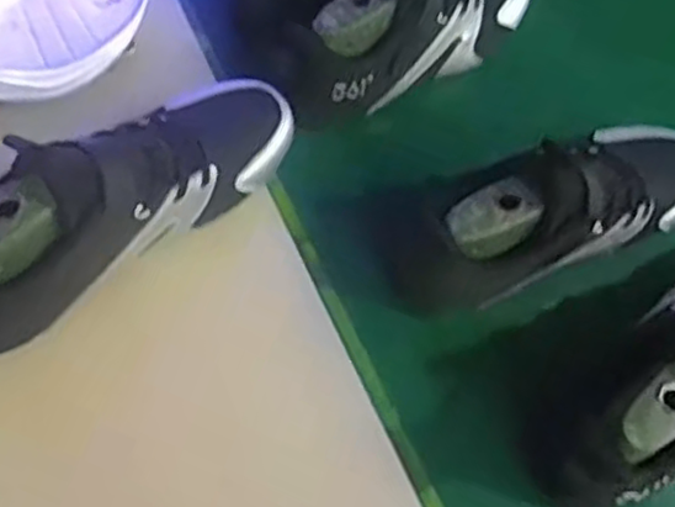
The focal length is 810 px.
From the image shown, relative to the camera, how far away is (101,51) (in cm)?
53.2

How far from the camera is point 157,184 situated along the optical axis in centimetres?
44.3

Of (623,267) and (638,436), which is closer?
(638,436)

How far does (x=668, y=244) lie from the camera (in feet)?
2.03

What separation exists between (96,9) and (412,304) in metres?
0.30

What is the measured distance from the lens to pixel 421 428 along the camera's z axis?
55.1 cm

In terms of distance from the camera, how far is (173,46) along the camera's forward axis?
23.46 inches

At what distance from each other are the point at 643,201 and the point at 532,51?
198 millimetres

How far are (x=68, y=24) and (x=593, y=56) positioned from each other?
1.440 feet

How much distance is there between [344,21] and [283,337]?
22.3 cm

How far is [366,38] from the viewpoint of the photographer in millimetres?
579

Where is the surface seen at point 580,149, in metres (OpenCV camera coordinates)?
(0.164, -0.074, 0.578)

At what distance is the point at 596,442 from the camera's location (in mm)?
474

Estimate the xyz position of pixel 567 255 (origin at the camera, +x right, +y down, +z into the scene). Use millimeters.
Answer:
(145, -1, 551)

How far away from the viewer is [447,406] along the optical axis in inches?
21.60

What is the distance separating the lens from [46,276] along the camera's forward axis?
1.388ft

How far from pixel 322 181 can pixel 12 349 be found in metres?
0.25

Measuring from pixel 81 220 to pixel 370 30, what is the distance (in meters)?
0.27

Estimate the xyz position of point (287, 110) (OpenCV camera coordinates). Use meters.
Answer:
(-0.033, -0.094, 0.521)
